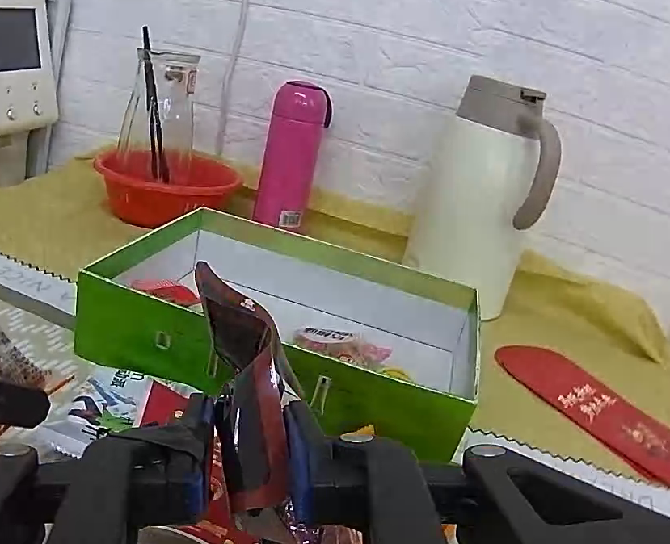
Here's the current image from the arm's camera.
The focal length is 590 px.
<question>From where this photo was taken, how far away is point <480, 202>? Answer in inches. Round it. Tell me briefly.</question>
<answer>From the viewpoint of this photo, point <480, 202> is 25in away.</answer>
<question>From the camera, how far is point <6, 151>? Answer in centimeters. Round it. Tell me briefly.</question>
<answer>Point <6, 151> sits 82cm from the camera.</answer>
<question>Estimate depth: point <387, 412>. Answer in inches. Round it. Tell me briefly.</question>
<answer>The range from the camera to point <387, 412> is 14in.</answer>
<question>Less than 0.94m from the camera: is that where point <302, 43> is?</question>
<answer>yes</answer>
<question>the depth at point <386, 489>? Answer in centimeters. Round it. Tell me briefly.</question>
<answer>Along the camera's viewing axis, point <386, 489> is 8cm out.</answer>
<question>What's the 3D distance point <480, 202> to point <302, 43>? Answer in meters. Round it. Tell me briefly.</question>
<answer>Measured point to point, point <480, 202> and point <302, 43> are 0.32m apart.</answer>
